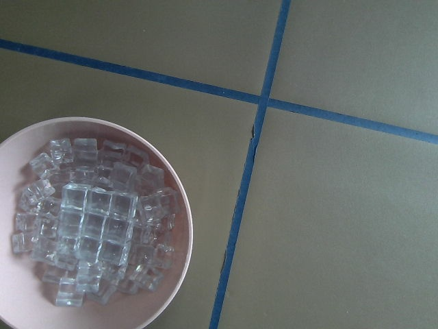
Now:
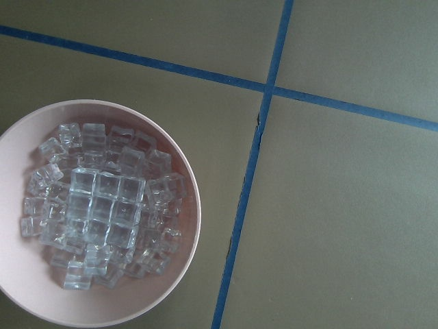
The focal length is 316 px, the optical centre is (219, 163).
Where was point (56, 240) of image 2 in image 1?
[47, 256]
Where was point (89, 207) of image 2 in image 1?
[80, 223]
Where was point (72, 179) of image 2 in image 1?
[63, 196]
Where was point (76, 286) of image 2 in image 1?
[69, 302]
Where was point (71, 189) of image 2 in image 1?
[62, 205]
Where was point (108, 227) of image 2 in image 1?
[100, 244]
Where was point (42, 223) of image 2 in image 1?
[33, 239]
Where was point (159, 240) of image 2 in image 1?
[152, 256]
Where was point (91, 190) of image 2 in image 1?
[82, 206]
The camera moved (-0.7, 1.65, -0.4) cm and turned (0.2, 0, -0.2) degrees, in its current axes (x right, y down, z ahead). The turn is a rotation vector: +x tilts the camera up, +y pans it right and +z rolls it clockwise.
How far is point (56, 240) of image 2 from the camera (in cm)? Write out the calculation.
Same point in image 1: (47, 256)
Lens distortion: small
Without the rotation = (47, 256) rotated by (-0.2, 0, 0.2) degrees = (46, 257)
Disparity in y = 257 - 240 = 17 px
Pixels from centre = 257 - 163 = 94 px
Depth = (focal length * move down - pixels from centre * move ahead) / disparity = (316 * 1.65 - 94 * (-0.4)) / 17 = (521.4 - (-37.6)) / 17 = 559 / 17 = 32.9 cm
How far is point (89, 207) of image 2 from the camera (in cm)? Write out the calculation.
Same point in image 1: (80, 223)
Lens distortion: small
Without the rotation = (80, 223) rotated by (-0.2, 0, 0.2) degrees = (80, 224)
Disparity in y = 224 - 207 = 17 px
Pixels from centre = 224 - 163 = 61 px
Depth = (focal length * move down - pixels from centre * move ahead) / disparity = (316 * 1.65 - 61 * (-0.4)) / 17 = (521.4 - (-24.4)) / 17 = 545.8 / 17 = 32.1 cm
